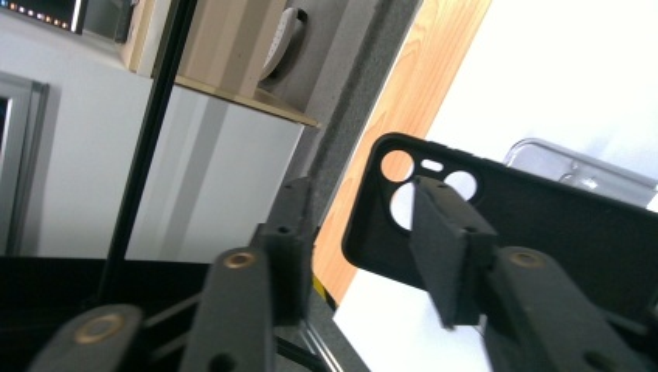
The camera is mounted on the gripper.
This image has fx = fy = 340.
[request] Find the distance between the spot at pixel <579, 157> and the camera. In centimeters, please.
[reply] Approximately 15.5 cm.
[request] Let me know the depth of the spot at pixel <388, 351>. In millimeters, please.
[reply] Roughly 303 mm from the viewpoint.
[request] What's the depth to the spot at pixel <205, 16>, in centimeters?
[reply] That's 107.6 cm.
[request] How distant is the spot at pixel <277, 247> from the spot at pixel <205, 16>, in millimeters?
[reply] Close to 1209 mm.
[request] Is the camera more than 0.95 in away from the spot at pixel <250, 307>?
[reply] Yes
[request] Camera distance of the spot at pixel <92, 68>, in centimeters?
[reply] About 95.2 cm.
